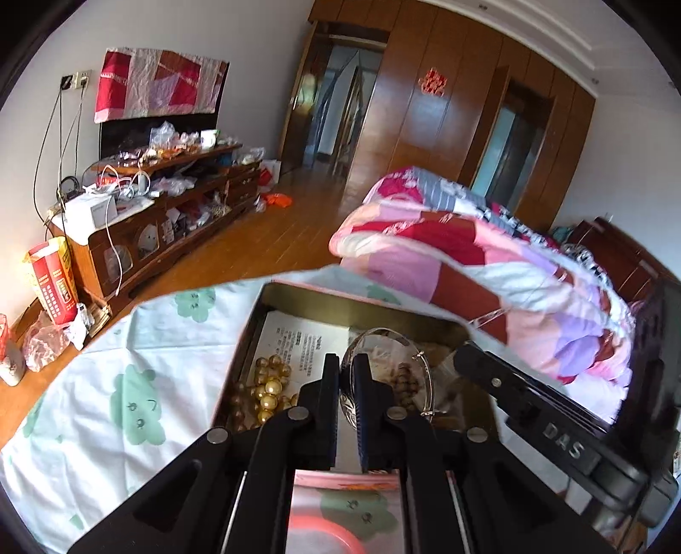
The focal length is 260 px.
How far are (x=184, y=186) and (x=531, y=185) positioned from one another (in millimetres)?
3226

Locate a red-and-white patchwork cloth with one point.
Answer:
(157, 85)

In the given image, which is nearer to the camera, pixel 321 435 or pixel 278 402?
pixel 321 435

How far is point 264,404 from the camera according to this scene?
149 mm

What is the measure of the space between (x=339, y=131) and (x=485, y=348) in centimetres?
397.2

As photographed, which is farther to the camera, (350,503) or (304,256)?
(304,256)

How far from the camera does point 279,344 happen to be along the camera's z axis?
0.716 feet

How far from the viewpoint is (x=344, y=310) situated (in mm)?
239

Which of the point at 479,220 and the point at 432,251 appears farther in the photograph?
the point at 479,220

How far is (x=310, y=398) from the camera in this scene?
0.09 meters

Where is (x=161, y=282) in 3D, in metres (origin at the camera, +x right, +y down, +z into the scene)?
(-0.855, -0.052, 1.014)

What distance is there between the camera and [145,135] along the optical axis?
834 mm

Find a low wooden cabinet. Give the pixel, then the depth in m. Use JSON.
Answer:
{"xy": [170, 222], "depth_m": 1.036}

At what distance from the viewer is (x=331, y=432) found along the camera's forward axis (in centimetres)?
7.3

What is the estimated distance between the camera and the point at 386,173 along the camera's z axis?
268.9 cm

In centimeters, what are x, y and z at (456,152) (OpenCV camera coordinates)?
(122.9, -153.7, 236.1)

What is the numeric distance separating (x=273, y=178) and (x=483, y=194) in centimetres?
277.3

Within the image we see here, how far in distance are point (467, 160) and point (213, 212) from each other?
2.53 meters

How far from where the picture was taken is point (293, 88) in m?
2.19
